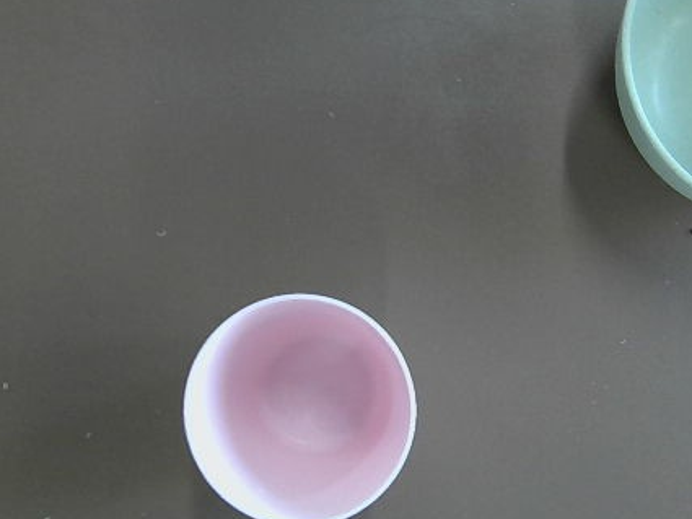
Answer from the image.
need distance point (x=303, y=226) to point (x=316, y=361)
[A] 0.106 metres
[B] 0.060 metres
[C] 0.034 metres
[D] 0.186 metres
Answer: [B] 0.060 metres
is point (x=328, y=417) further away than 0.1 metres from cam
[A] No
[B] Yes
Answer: [B] Yes
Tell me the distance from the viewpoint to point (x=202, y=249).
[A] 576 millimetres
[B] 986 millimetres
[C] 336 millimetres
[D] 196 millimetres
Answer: [C] 336 millimetres
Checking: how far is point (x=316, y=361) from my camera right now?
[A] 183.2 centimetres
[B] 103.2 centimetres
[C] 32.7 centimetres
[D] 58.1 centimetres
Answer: [C] 32.7 centimetres
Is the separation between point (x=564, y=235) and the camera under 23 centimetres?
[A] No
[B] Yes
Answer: [A] No
